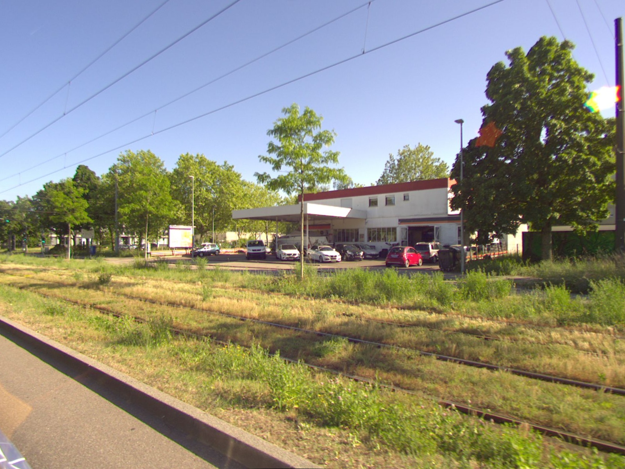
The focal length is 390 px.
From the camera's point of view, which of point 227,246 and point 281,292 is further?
point 227,246

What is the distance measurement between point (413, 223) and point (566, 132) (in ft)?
63.1

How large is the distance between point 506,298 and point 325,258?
24.0m

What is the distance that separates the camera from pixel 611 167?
2058 centimetres

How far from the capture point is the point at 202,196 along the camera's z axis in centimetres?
5195

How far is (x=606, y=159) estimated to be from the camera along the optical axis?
20621mm

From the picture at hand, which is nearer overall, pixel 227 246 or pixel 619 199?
pixel 619 199

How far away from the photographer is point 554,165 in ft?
65.9

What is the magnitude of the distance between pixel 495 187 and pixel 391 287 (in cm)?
1380

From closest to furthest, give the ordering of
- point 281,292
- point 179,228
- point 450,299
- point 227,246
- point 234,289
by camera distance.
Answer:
point 450,299
point 281,292
point 234,289
point 179,228
point 227,246

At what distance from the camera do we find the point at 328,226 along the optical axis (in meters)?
45.6

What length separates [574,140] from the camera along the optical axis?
20425 mm

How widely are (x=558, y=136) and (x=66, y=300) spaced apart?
2250 cm

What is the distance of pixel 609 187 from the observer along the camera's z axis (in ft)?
71.9

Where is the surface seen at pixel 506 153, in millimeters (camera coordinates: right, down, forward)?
(10605, -4311, 21886)

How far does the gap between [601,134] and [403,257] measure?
1316cm

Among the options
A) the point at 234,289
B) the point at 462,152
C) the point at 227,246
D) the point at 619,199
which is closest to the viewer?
the point at 234,289

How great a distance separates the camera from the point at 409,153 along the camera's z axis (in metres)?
71.4

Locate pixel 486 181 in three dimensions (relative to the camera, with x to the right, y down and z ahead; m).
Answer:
(9.09, -2.68, 20.93)

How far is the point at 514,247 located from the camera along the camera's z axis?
3053 centimetres

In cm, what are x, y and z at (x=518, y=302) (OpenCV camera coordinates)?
(442, 142, 862)

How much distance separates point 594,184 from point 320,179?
51.4 ft
